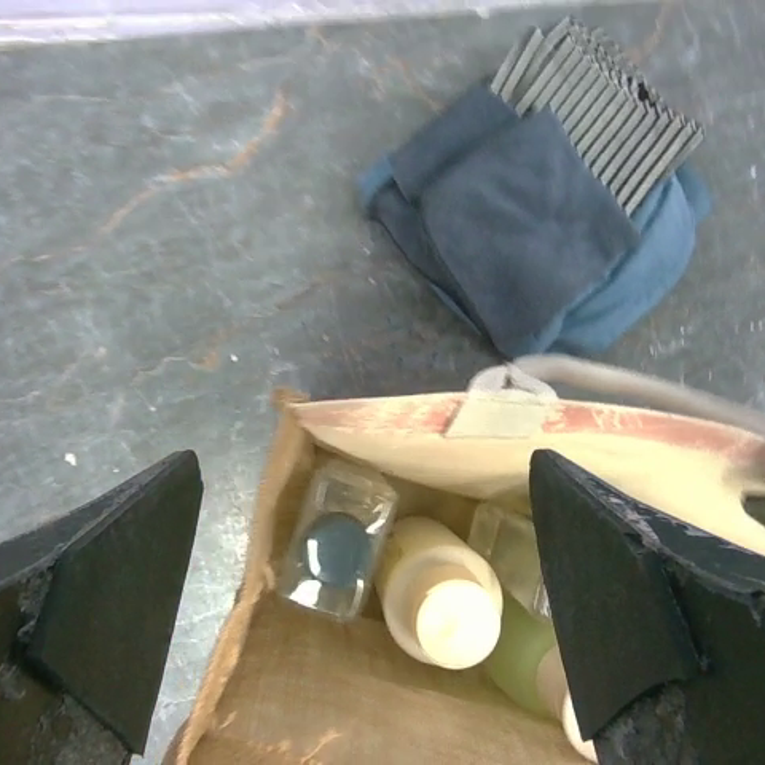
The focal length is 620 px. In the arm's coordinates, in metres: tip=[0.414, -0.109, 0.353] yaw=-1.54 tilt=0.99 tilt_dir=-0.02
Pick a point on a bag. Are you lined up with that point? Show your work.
Bag: at (300, 689)
Spot straight below the gripper: (344, 455)
Offset right in the image ≈ -0.021 m
Offset up in the image ≈ -0.111 m
Image right, in the arm's axes = (cos(yaw), sin(yaw)) = (cos(-1.54), sin(-1.54)) = (0.031, -1.000)
Image up, in the arm's axes = (-sin(yaw), cos(yaw)) = (1.000, 0.031)
Move = offset right * image right + offset up * image up = -0.021 * (0.031, -1.000) + (-0.111) * (1.000, 0.031) = (-0.112, 0.018) m
Goal = tip + move = (0.414, -0.109) + (-0.112, 0.018) = (0.302, -0.091) m
Distance to move = sqrt((-0.112)^2 + 0.018^2) = 0.113 m
Lined up (within 0.02 m)? 0.113 >= 0.02, so no
